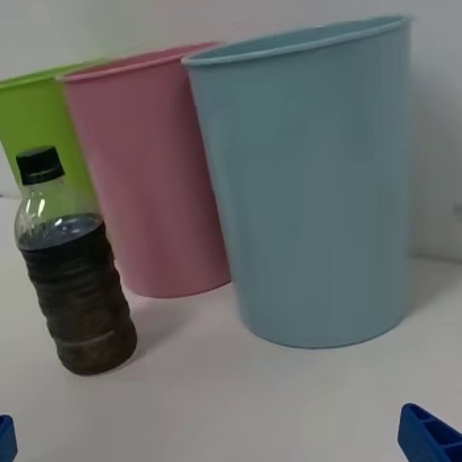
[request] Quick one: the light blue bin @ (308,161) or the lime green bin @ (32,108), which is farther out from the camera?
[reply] The lime green bin is more distant.
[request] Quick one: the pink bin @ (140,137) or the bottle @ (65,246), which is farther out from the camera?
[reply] The pink bin is more distant.
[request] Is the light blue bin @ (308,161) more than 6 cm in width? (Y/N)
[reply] Y
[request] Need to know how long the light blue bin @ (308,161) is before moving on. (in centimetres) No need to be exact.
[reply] Roughly 26 cm at its longest.
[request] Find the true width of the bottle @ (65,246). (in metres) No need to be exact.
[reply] Best guess: 0.06 m.
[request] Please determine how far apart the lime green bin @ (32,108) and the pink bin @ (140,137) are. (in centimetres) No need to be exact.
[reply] Approximately 17 cm.
